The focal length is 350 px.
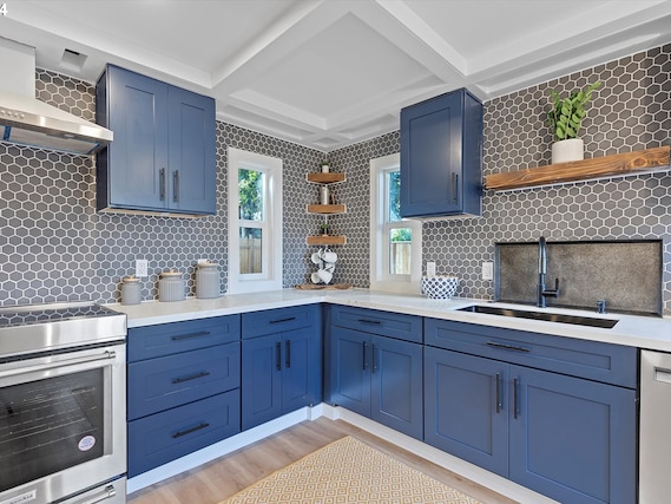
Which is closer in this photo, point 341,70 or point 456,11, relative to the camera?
point 456,11

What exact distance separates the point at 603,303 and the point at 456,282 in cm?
89

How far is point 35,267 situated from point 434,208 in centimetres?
256

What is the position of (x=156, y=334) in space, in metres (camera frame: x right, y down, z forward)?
(-0.99, 0.46, 1.92)

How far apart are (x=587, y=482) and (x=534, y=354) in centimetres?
57

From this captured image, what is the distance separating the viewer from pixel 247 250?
319 cm

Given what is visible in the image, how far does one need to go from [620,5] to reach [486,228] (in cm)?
138

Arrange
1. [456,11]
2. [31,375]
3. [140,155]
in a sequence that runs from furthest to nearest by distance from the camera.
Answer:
[140,155] > [456,11] > [31,375]

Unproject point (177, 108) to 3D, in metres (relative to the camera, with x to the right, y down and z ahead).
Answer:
(-1.07, -0.98, 2.36)

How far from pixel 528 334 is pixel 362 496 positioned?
1219 mm

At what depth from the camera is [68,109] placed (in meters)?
2.18

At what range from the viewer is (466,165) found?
2437 millimetres

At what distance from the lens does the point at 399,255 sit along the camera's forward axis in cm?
324

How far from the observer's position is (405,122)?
2.70 m

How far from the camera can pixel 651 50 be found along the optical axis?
1.96 metres

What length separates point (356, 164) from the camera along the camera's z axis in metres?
3.50

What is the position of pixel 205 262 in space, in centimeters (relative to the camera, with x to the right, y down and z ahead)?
(-101, 8, 271)

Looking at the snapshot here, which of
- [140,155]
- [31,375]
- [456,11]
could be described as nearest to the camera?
[31,375]

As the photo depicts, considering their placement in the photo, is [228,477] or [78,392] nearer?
[78,392]

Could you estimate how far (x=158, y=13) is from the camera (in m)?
1.80

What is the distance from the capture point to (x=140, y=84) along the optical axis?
7.17 feet

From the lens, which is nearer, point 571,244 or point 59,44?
point 59,44

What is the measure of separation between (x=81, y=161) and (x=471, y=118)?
262cm
